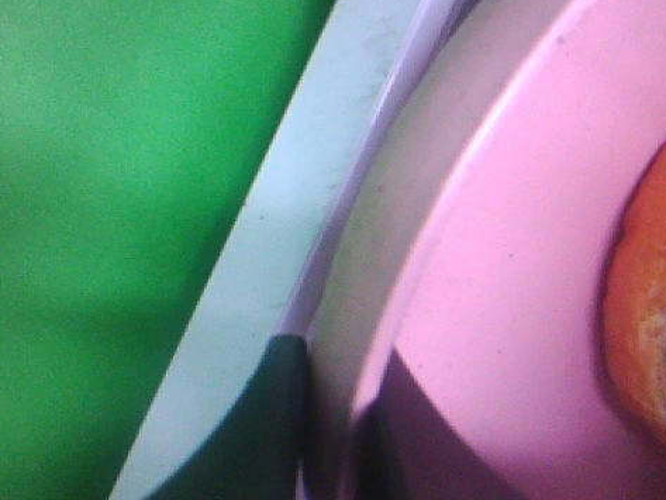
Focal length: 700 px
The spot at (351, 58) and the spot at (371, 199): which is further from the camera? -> spot at (351, 58)
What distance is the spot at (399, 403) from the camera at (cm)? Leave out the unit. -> 9.5
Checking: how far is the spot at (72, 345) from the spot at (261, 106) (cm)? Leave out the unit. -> 6.6
